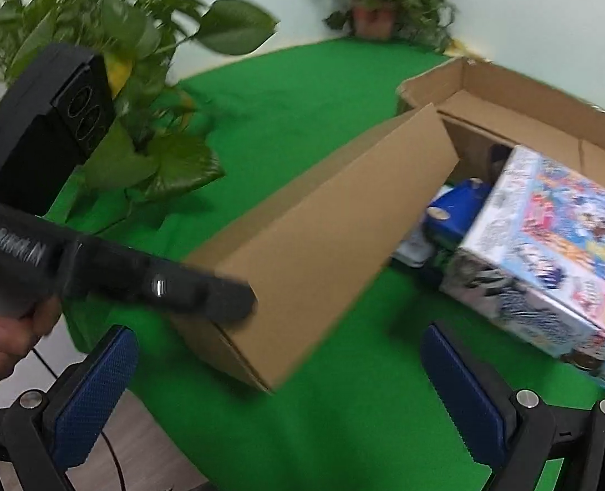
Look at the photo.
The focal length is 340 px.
3D dist point <297, 269> to point <538, 59> (centimeters)	113.5
nearest pick (point <330, 53>, point <364, 226>)	point <364, 226>
depth to point <310, 63> (centimeters)	81.2
point <310, 63> ↔ point <378, 412> distance (centimeters)	84.1
point <248, 474> z-depth (centimeters)	18.8
point <248, 474> → point <364, 226> length (centimeters)	18.2
